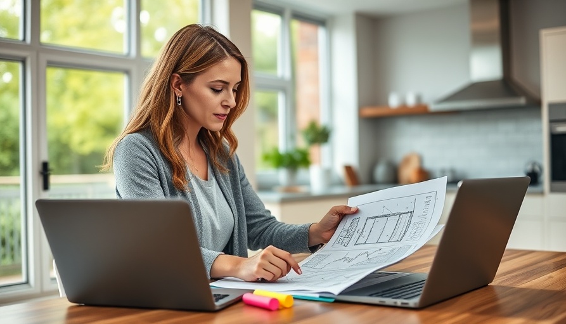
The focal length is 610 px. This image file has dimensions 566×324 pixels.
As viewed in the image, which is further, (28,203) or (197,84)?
(28,203)

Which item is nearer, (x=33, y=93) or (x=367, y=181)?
(x=33, y=93)

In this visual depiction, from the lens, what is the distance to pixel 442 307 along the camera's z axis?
1.07m

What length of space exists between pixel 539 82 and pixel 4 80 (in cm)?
406

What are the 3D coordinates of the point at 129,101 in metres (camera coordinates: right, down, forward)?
(-1.06, -0.42, 4.22)

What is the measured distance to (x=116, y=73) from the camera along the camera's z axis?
4188mm

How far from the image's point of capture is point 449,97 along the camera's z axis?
515 cm

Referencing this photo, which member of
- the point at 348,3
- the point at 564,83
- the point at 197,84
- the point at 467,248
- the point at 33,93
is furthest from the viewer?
the point at 348,3

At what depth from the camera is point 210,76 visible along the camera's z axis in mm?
1681

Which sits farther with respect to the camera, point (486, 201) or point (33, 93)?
point (33, 93)

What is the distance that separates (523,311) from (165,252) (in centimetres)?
63

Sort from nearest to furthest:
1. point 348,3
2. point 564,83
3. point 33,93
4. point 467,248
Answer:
point 467,248
point 33,93
point 564,83
point 348,3

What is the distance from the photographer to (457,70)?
18.2 feet

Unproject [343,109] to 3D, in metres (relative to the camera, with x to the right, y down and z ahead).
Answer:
(0.59, -0.51, 5.92)

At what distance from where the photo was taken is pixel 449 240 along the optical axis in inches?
42.3

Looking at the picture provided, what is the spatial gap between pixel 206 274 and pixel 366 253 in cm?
42

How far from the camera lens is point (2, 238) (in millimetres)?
3692

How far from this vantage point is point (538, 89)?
507 centimetres

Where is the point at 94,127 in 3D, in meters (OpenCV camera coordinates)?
(-1.29, -0.24, 4.15)

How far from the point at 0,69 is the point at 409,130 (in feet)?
12.0

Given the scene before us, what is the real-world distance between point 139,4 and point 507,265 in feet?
11.0

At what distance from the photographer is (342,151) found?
5.96m

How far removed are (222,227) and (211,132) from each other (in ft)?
1.02
